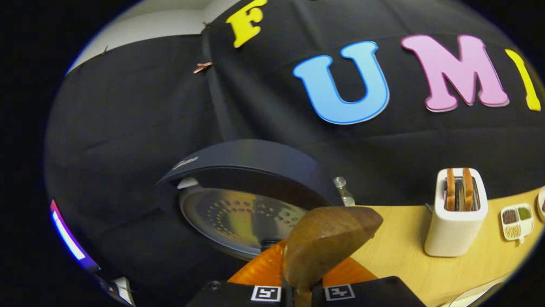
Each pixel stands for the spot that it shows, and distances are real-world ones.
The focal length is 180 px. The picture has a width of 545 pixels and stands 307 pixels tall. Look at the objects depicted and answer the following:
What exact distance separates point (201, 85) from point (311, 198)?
34.51 inches

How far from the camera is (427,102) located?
35.9cm

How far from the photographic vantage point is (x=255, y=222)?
188 millimetres

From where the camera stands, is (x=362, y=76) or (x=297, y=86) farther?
(x=297, y=86)

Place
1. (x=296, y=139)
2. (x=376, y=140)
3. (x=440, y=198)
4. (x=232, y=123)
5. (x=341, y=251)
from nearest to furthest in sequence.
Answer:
(x=341, y=251)
(x=440, y=198)
(x=376, y=140)
(x=296, y=139)
(x=232, y=123)

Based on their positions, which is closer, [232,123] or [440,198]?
[440,198]

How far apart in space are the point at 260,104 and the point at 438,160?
721 millimetres

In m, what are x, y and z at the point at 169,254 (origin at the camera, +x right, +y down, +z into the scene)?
(-0.637, 0.632, 0.705)

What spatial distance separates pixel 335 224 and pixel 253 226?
0.160 m

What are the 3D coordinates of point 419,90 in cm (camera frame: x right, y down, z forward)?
(44.5, -23.9, 36.3)

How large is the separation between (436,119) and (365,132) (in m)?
0.270

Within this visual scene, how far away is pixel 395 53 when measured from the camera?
1.197 ft

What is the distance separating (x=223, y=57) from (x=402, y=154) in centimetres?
90.3

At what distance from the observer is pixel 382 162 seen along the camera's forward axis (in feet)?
1.740

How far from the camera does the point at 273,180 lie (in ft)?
0.372

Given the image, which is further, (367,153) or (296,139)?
(296,139)

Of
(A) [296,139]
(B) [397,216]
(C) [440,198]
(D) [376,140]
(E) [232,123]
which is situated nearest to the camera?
(C) [440,198]

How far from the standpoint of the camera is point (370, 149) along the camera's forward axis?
545mm

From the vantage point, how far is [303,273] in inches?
2.63

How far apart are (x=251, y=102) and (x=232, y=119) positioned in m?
0.141

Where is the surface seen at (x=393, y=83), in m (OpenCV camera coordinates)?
(0.372, -0.267, 0.416)

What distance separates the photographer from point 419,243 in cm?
27.9

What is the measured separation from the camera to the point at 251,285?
0.063 m
